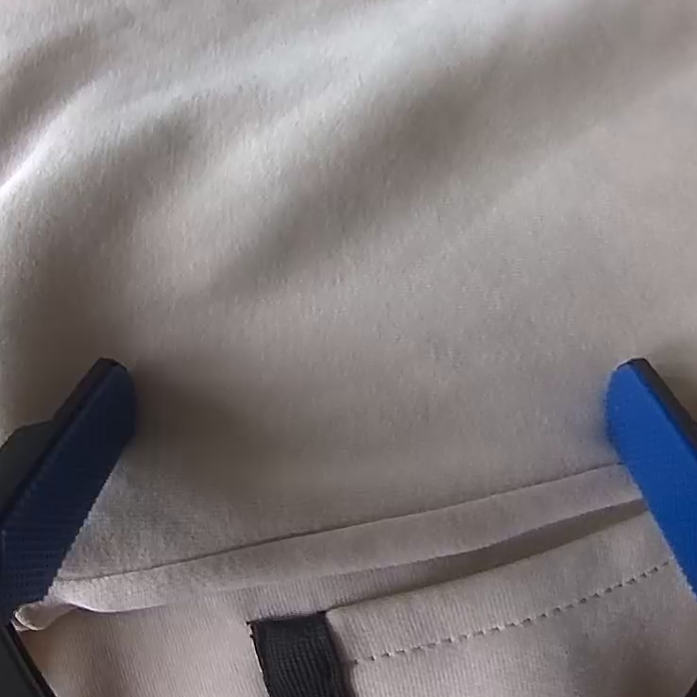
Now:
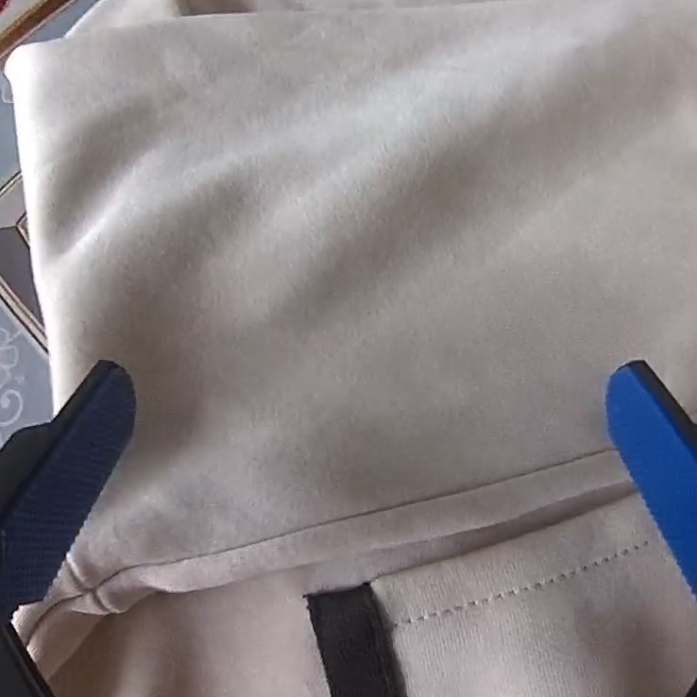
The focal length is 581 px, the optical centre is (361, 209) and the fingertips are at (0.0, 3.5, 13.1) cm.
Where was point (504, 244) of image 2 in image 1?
[497, 202]
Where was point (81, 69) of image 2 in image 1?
out of view
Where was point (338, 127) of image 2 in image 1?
[306, 58]
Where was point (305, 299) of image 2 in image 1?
[255, 263]
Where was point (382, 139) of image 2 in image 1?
[357, 72]
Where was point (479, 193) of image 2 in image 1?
[469, 139]
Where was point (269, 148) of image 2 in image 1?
[224, 82]
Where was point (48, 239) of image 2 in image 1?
out of view
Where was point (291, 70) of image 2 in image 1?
out of view
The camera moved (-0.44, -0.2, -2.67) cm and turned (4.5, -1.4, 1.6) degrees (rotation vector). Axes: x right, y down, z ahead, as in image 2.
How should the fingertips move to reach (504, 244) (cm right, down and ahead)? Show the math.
Match in image 1: (497, 202)
Lens distortion: too large to triangulate
Depth by eye ≈ 15.0 cm
Right of the camera = (x - centre x) * depth / focal length = (504 - 361) * 15.0 / 581 = 3.7 cm
Down from the camera = (y - centre y) * depth / focal length = (244 - 209) * 15.0 / 581 = 0.9 cm
From the fingertips = (right, down, depth) - fingertips = (3.7, 0.9, 15.0) - (0.0, 3.5, 13.1) = (3.7, -2.6, 1.9) cm
Is that point where the fingertips would close? no
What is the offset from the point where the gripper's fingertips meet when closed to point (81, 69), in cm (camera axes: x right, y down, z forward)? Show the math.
Match in image 1: out of view, so can't triangulate
Depth by eye ≈ 18.2 cm
Right of the camera ≈ -9.8 cm
Down from the camera ≈ -4.9 cm
From the fingertips = (right, down, depth) - fingertips = (-9.8, -4.9, 18.2) - (0.0, 3.5, 13.1) = (-9.8, -8.4, 5.1) cm
Is that point where the fingertips would close? no
